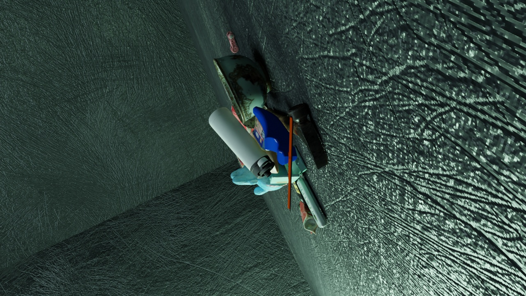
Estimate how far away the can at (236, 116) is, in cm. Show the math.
Opposite edges: (231, 108), (251, 132)
True size parallel to the image plane ≈ 10.9 cm
Apparent size = √((251 - 231)² + (132 - 108)²) = 31 px
Focal length ≈ 380 px
Depth = focal length × true size / apparent size = 380 × 10.9 / 31 = 133.6 cm
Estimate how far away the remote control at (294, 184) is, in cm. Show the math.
Opposite edges: (295, 161), (300, 199)
True size parallel to the image plane ≈ 11.3 cm
Apparent size = √((300 - 295)² + (199 - 161)²) = 38 px
Depth = focal length × true size / apparent size = 380 × 11.3 / 38 = 113.0 cm
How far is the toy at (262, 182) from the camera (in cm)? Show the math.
Opposite edges: (232, 172), (277, 189)
True size parallel to the image plane ≈ 15.4 cm
Apparent size = √((277 - 232)² + (189 - 172)²) = 48 px
Depth = focal length × true size / apparent size = 380 × 15.4 / 48 = 121.9 cm
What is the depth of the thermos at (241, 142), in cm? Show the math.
Opposite edges: (214, 111), (269, 175)
True size parallel to the image plane ≈ 22.7 cm
Apparent size = √((269 - 214)² + (175 - 111)²) = 84 px
Depth = focal length × true size / apparent size = 380 × 22.7 / 84 = 102.7 cm
